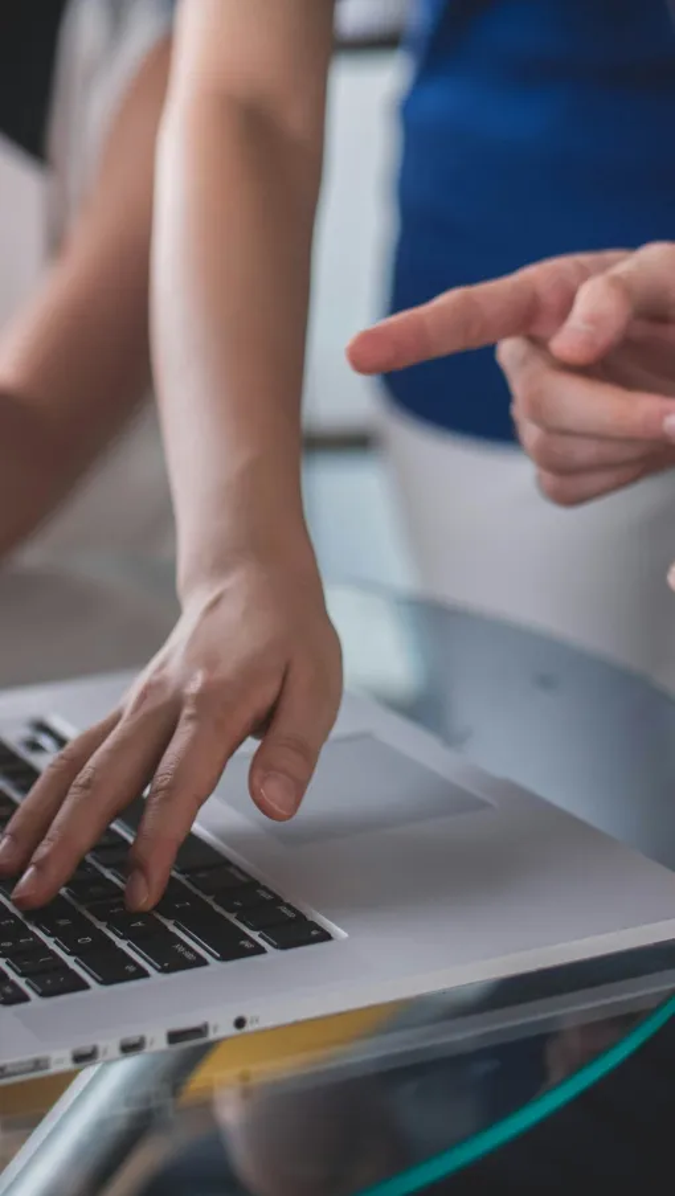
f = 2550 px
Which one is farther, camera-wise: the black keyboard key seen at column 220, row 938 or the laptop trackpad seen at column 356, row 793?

laptop trackpad

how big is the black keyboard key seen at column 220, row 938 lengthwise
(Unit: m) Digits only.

0.026

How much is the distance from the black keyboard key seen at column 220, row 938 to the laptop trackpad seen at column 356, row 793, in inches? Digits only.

4.8

